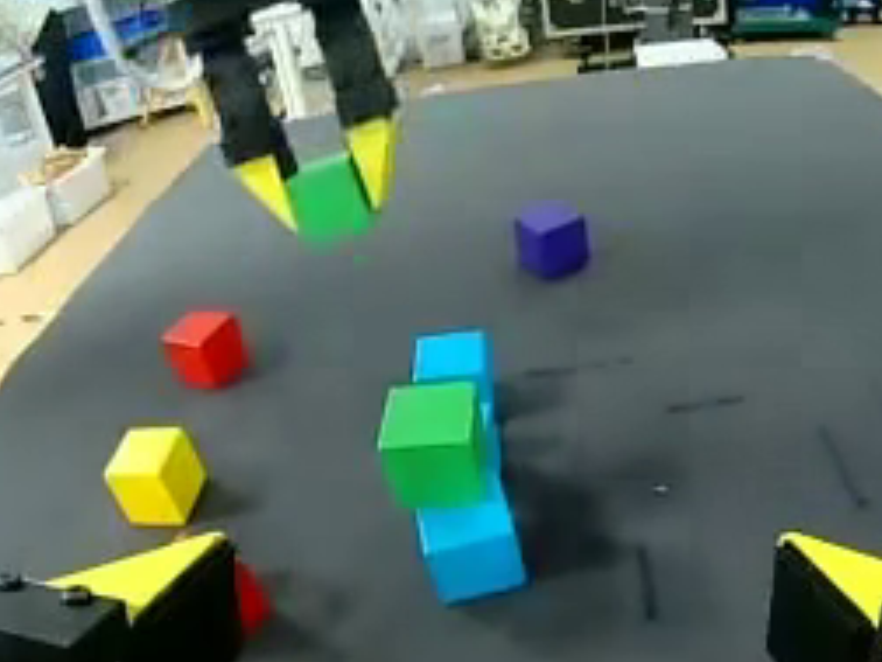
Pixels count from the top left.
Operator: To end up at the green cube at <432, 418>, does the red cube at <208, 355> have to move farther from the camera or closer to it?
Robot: closer
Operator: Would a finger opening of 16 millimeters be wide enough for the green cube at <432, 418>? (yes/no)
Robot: no
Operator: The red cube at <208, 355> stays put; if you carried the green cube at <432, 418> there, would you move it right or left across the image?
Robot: left
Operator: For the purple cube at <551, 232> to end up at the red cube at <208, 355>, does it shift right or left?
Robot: left
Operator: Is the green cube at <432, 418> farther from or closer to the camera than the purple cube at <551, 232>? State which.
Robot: closer
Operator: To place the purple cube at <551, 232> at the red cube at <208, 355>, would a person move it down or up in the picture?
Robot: down
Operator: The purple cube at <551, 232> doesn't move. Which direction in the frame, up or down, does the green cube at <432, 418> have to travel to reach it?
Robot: up
